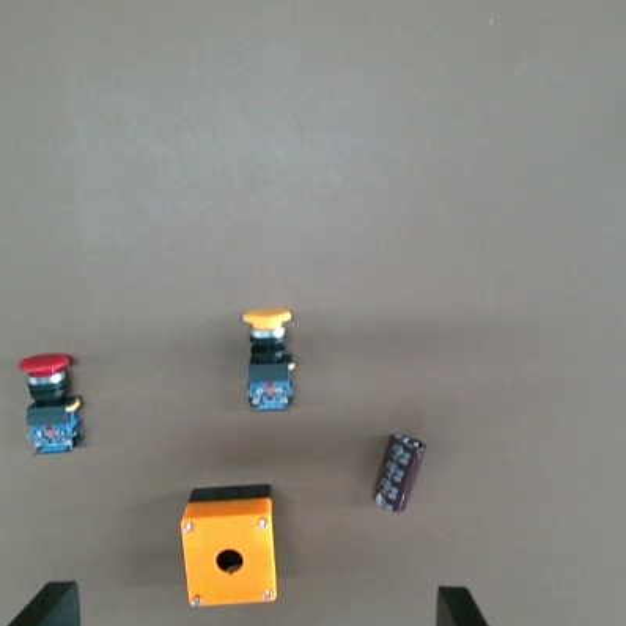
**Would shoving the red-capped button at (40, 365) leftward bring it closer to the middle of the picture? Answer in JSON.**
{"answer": "no"}

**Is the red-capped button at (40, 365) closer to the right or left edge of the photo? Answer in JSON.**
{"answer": "left"}

